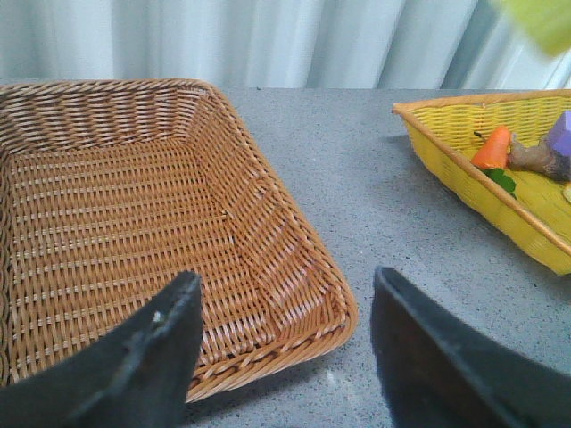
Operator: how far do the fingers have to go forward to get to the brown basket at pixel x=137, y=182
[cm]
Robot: Close to 28.8 cm.
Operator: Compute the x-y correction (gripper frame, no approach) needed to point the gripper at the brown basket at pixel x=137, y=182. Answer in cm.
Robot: Move the gripper 13.1 cm to the left and 5.8 cm down.
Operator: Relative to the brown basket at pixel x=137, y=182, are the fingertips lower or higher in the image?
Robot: The fingertips are lower in the image.
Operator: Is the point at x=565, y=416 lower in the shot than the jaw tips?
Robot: Yes.
